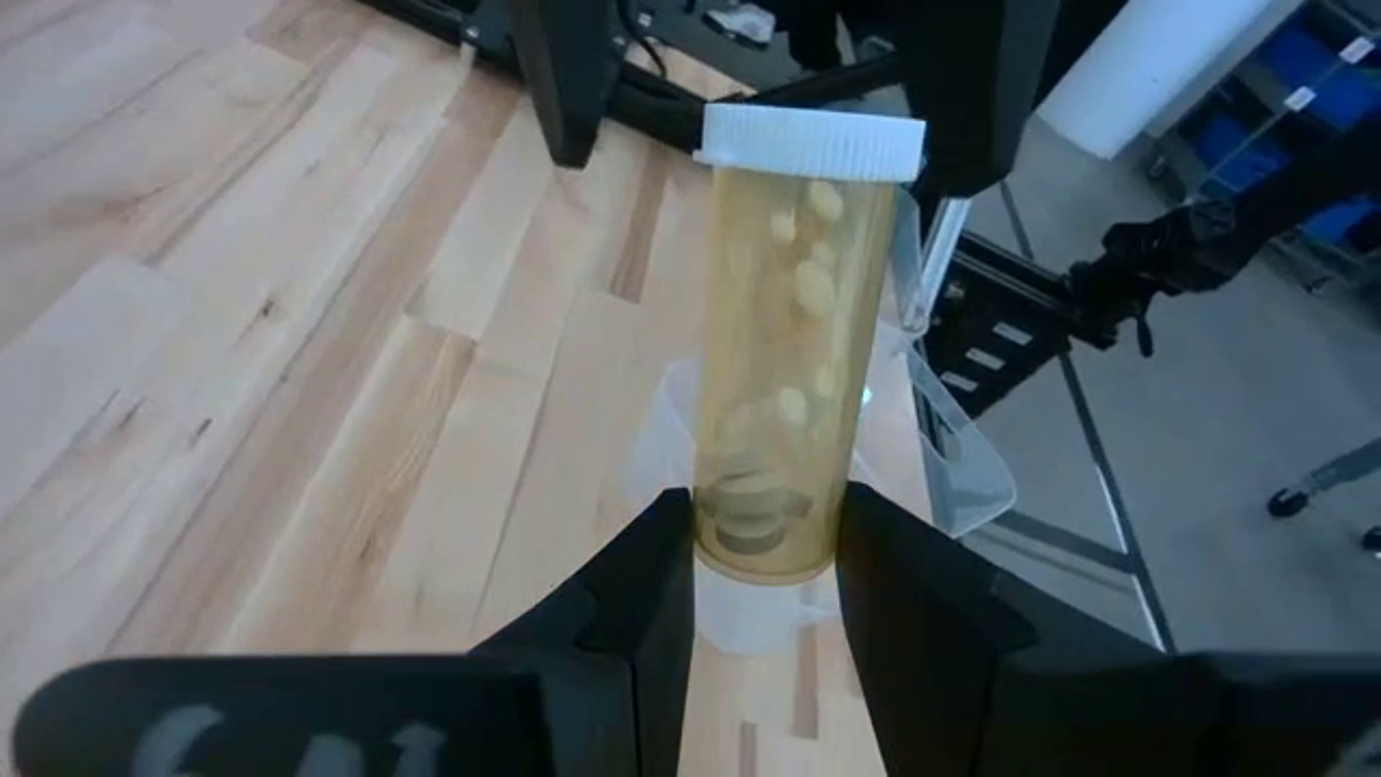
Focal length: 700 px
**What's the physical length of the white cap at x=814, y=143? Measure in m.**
0.026 m

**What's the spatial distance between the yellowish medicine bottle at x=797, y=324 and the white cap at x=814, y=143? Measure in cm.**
2.1 cm

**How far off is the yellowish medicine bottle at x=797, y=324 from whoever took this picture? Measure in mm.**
87 mm

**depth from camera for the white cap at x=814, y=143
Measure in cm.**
7.7 cm

